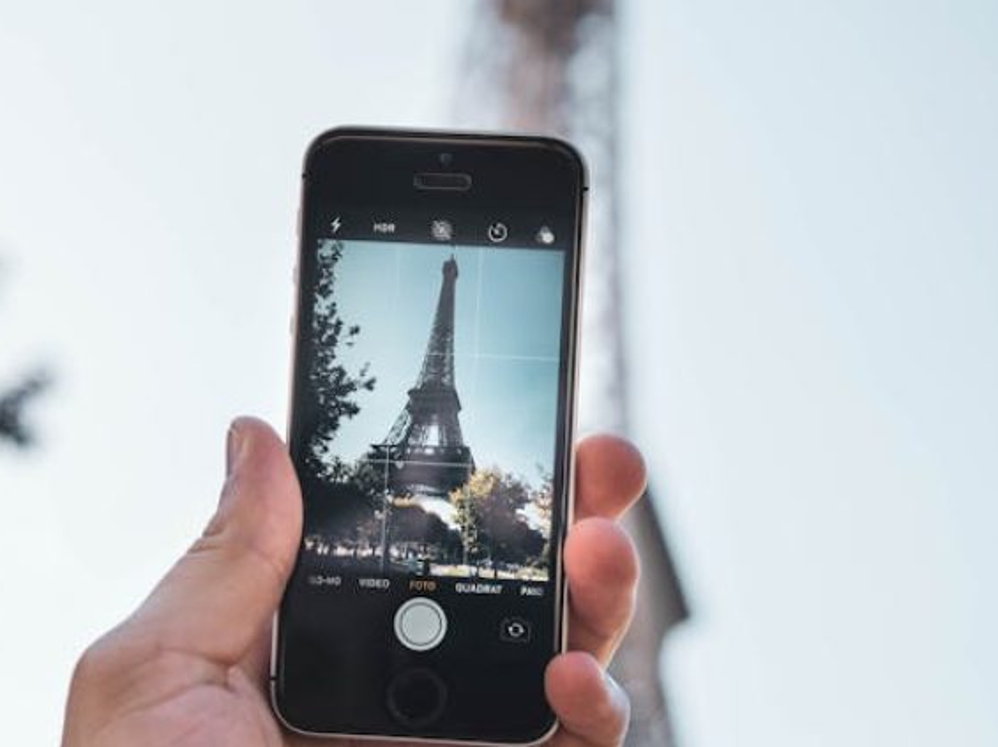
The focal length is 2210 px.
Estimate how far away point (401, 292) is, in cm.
45.5
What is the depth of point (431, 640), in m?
0.443
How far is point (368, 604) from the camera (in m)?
0.444
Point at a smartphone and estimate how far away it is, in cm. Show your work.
Pixel: (430, 437)
Edge pixels: (414, 733), (451, 135)
Size in the image = √((451 - 414)² + (733 - 135)²) = 599 px
True size ≈ 12.2 cm
Depth = focal length × true size / size in the image = 2210 × 12.2 / 599 = 45.0 cm
